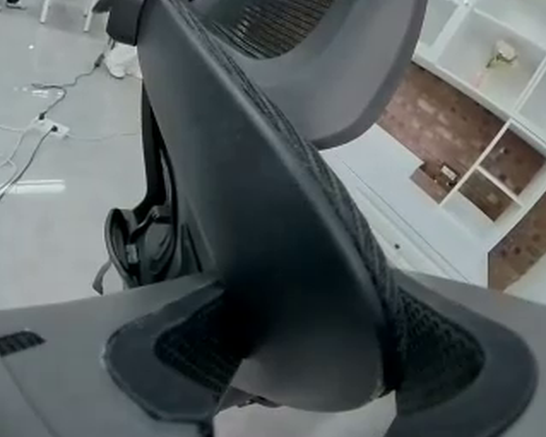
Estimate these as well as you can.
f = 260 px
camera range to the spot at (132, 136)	1.54 m.
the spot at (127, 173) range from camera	1.34 m.
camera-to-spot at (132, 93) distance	1.84 m.
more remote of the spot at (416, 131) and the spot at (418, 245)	The spot at (416, 131).
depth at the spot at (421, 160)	1.25 m.
